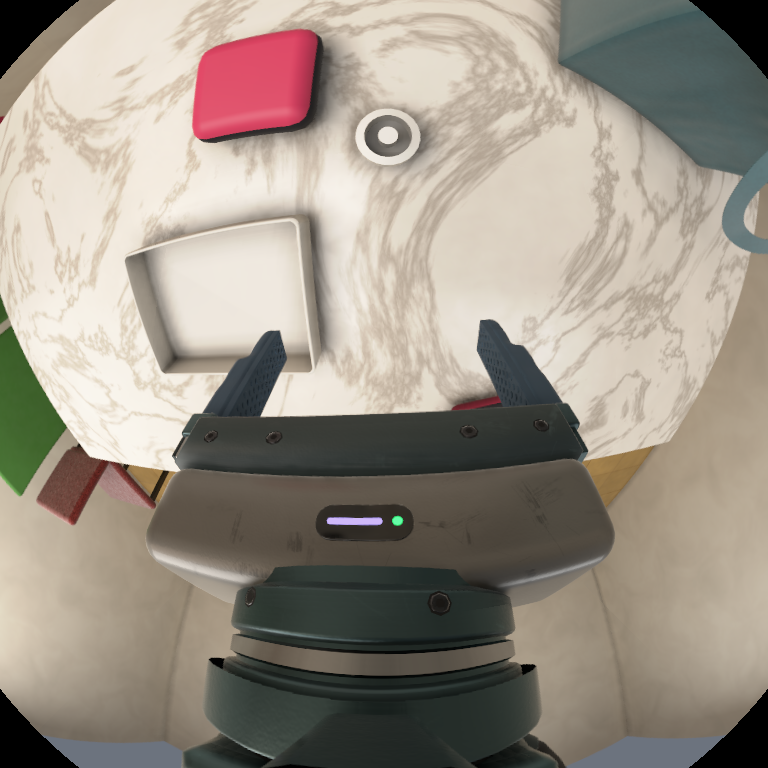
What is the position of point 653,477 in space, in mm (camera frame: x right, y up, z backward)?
(2289, -794, -1678)

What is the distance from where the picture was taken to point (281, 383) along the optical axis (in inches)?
16.01

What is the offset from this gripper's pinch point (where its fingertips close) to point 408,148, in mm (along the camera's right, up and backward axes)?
(25, 190, -48)

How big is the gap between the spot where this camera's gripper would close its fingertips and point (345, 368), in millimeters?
235

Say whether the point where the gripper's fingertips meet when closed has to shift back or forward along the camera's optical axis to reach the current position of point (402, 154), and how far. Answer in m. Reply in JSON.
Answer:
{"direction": "forward", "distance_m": 0.052}

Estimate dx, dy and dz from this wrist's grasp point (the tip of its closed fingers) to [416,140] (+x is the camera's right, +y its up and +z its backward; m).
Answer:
(0.032, 0.198, -0.044)

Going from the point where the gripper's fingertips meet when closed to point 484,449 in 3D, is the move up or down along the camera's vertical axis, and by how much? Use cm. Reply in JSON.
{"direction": "down", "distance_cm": 4.1}

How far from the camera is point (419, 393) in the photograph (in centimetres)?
41.8

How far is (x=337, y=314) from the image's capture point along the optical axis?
1.131 ft

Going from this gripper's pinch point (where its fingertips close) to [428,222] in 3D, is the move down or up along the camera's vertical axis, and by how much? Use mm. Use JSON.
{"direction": "up", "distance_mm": 146}

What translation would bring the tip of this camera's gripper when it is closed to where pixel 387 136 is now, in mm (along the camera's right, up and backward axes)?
(6, 198, -40)

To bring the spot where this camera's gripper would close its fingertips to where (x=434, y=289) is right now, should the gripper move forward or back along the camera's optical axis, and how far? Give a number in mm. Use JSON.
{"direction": "forward", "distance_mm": 164}

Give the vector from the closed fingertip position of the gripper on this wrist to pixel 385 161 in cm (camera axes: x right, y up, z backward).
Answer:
(0.4, 18.0, -5.8)

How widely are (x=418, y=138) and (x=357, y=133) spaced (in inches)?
2.21

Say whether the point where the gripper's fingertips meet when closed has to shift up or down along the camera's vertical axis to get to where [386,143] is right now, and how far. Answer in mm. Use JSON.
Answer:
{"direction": "up", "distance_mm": 192}

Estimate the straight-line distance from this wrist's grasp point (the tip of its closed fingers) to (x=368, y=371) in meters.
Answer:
0.234

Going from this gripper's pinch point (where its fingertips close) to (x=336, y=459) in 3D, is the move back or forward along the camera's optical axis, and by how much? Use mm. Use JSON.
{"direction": "back", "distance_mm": 95}

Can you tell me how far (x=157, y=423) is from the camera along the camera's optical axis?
466mm

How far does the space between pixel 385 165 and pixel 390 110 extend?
0.058 meters

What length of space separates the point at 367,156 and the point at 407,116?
56 mm
